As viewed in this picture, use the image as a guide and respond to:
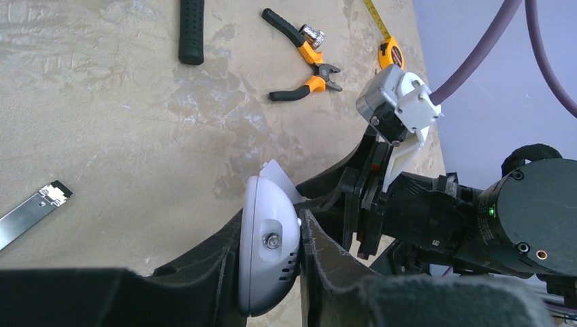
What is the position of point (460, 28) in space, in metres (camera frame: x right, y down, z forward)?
(0.373, -0.305, 0.645)

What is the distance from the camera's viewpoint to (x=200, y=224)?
25.0cm

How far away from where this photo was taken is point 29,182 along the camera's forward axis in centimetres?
17.4

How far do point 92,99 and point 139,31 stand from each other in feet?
0.221

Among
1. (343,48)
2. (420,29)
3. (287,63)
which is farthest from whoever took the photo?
(420,29)

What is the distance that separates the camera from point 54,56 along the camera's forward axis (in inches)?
7.42

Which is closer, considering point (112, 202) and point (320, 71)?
point (112, 202)

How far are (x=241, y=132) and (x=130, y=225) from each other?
5.04 inches

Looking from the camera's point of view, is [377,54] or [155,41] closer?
[155,41]

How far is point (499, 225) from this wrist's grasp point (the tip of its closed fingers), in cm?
12.7

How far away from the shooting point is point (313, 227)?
0.114 m

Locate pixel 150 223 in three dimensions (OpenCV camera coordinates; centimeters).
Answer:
(-10.9, 4.3, 22.1)

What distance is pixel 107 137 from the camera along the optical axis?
206mm

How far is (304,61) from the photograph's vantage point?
1.198 feet

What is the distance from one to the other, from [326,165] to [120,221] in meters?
0.243

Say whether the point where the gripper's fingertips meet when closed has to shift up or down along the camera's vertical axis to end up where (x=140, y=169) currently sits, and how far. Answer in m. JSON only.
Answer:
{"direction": "up", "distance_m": 0.021}

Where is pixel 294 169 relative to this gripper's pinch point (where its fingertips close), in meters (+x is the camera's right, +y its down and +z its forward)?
(0.010, -0.020, 0.188)

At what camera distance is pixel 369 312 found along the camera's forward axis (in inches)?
1.39

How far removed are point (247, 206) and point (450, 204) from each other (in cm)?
17.8

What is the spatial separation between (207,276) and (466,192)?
21.8cm

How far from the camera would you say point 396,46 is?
520 mm

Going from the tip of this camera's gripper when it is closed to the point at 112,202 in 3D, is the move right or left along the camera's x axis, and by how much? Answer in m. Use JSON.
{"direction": "left", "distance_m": 0.119}

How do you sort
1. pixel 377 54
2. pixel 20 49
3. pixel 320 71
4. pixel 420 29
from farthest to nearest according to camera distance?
pixel 420 29, pixel 377 54, pixel 320 71, pixel 20 49

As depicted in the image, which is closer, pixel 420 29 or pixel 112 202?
pixel 112 202

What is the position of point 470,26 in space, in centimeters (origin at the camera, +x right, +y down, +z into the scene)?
(38.8, -30.6, 63.3)

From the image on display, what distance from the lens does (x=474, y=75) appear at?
654 millimetres

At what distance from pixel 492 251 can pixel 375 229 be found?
76 millimetres
